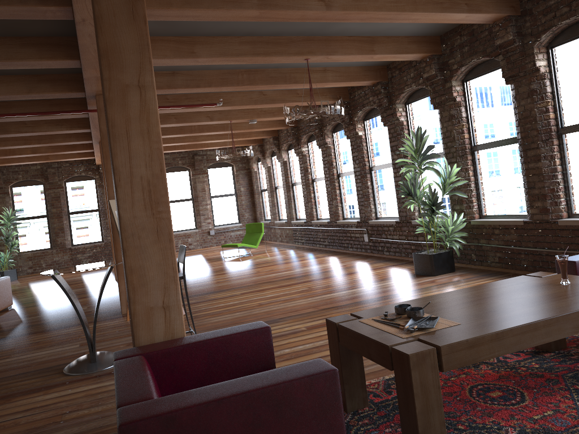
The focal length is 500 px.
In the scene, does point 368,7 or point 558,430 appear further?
point 368,7

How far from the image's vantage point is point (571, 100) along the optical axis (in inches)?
223

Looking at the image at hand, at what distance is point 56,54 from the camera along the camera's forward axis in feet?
18.0

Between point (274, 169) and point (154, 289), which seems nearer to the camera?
point (154, 289)

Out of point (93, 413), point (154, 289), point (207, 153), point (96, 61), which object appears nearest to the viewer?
point (154, 289)

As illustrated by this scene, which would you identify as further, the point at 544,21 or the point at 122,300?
the point at 122,300

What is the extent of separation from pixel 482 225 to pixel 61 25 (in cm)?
577

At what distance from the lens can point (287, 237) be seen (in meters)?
14.5

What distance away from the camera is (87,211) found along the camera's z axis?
51.1 feet

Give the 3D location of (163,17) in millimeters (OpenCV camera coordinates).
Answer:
(-1166, -1638, 4642)

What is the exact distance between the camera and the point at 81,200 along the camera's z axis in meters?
15.6

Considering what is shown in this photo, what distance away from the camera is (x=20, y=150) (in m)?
11.9

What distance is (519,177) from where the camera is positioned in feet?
21.2

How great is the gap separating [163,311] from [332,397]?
4.14 feet

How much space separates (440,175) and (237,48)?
10.5 feet

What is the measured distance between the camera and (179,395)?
1.95m

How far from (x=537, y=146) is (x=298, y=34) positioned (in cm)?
322

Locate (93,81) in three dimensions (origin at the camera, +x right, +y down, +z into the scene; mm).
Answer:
(-2465, -1416, 6285)

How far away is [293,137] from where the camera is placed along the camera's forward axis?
12.7 m

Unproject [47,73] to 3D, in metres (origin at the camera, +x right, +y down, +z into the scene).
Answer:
(-3.26, -1.62, 6.73)

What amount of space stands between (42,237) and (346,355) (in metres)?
14.4

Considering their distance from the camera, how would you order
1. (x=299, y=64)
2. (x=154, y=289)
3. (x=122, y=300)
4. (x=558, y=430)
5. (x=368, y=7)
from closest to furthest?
(x=558, y=430) → (x=154, y=289) → (x=368, y=7) → (x=122, y=300) → (x=299, y=64)

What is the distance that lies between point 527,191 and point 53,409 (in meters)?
5.52
